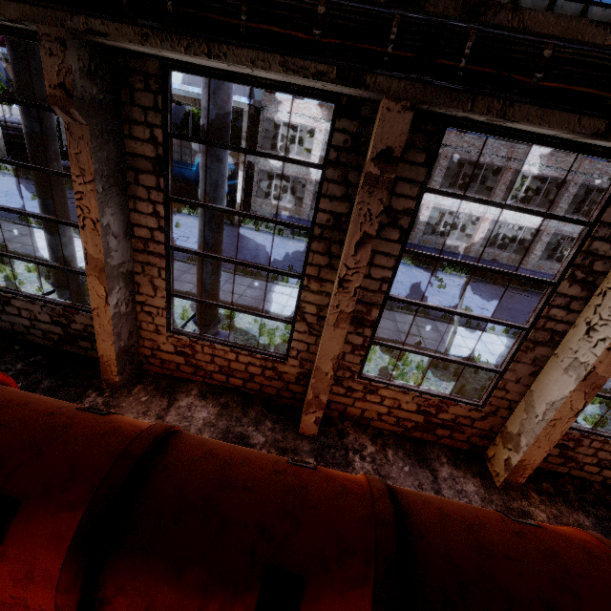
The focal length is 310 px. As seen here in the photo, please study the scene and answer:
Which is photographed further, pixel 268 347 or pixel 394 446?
pixel 268 347

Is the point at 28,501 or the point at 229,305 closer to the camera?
the point at 28,501

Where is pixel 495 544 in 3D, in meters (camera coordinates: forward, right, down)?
(3.49, 2.18, 2.73)

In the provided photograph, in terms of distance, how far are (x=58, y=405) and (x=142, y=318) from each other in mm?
3053

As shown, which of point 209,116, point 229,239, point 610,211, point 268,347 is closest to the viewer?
point 610,211

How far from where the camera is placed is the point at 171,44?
12.7 ft

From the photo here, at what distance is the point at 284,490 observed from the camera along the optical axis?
11.8 ft

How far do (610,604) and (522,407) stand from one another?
3742 millimetres

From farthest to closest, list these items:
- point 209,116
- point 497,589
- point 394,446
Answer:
1. point 394,446
2. point 209,116
3. point 497,589

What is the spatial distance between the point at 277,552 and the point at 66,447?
2674 millimetres

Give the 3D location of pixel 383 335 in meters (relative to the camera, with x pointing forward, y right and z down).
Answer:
(12.55, 3.20, 1.24)

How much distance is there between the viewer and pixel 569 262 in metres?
5.27

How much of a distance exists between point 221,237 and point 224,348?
262 cm

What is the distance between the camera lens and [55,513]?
3.13 m

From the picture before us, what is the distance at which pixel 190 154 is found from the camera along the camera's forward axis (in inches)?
1836

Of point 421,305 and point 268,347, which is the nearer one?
point 421,305

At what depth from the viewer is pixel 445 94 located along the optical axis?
12.1ft

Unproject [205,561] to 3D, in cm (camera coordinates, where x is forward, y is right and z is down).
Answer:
(304, -99, 255)

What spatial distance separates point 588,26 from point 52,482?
7.55 m

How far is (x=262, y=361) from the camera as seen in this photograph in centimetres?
709

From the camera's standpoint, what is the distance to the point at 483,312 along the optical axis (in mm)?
16906

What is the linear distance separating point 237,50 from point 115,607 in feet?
20.6

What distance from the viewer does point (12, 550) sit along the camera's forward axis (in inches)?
119
